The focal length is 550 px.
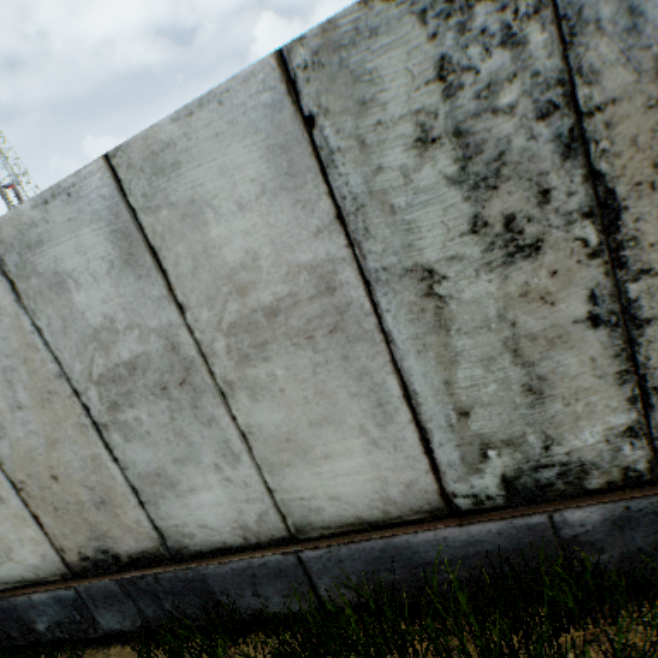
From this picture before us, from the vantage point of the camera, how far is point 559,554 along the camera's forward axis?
347cm

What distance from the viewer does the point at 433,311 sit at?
10.7ft

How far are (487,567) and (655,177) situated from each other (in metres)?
2.51

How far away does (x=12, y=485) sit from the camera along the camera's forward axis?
4.62 m

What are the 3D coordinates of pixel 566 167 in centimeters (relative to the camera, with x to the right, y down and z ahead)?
(115, -76, 290)

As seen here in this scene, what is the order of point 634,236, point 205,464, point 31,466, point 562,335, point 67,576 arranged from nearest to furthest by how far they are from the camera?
point 634,236 < point 562,335 < point 205,464 < point 31,466 < point 67,576

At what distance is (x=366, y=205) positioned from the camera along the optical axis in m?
3.18

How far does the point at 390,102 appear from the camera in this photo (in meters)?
3.01

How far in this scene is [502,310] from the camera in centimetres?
316

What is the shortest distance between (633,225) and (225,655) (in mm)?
4278

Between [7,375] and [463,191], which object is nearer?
[463,191]

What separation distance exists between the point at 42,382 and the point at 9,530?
1804 mm

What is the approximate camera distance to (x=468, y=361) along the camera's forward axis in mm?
3291

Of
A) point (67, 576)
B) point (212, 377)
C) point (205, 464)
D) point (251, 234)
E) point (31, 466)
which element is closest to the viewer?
point (251, 234)

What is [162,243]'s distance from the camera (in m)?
3.56

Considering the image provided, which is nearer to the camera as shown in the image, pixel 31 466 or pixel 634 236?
pixel 634 236

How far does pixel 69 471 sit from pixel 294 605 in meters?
2.19

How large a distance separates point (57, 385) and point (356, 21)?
3.16 meters

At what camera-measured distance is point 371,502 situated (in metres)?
3.75

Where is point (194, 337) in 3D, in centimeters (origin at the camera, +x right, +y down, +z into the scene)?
(-91, 7, 370)

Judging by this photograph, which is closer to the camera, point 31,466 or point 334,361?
point 334,361

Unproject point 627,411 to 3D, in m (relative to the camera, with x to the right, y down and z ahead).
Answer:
(1.68, 0.48, 3.15)

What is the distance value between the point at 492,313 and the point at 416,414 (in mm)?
775
